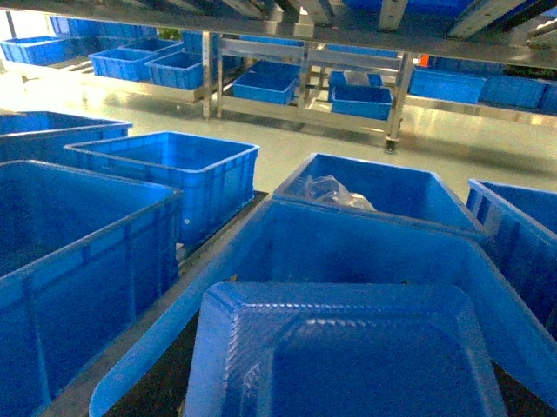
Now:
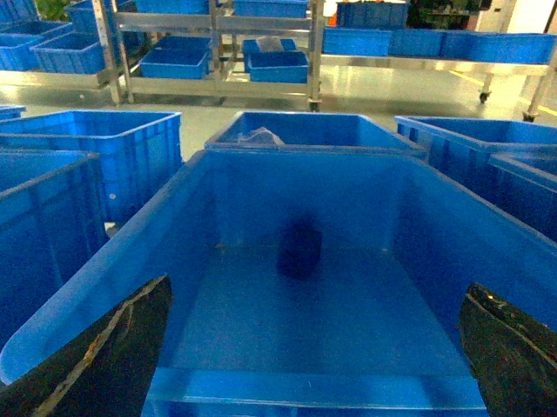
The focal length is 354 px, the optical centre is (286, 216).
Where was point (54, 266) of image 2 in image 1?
[130, 287]
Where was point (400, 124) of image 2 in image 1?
[473, 189]
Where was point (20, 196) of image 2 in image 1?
[117, 230]
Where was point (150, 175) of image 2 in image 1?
[222, 204]
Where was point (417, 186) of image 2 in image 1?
[471, 273]
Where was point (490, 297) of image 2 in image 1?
on the gripper
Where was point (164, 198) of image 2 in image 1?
[229, 256]
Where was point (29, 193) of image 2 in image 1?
[124, 227]
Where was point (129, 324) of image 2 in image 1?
on the gripper
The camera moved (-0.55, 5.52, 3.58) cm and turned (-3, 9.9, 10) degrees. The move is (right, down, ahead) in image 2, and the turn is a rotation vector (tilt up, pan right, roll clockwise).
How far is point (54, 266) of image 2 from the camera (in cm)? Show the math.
Match in image 1: (130, 287)
Lens distortion: small
With the camera's turn undone = (130, 287) rotated by (3, -9.9, -10) degrees = (68, 307)
Parallax in y = 307 - 266 = 41 px
Pixels from centre = 307 - 216 = 91 px
Depth = (focal length * move down - pixels from centre * move ahead) / parallax = (354 * 5.52 - 91 * 3.58) / 41 = (1954.08 - 325.78) / 41 = 1628.3 / 41 = 39.7 cm
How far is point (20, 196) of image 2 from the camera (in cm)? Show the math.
Match in image 1: (117, 230)
Lens distortion: small
With the camera's turn undone = (117, 230) rotated by (3, -9.9, -10) degrees = (39, 250)
Parallax in y = 250 - 196 = 54 px
Pixels from centre = 250 - 216 = 34 px
Depth = (focal length * move down - pixels from centre * move ahead) / parallax = (354 * 5.52 - 34 * 3.58) / 54 = (1954.08 - 121.72) / 54 = 1832.36 / 54 = 33.9 cm
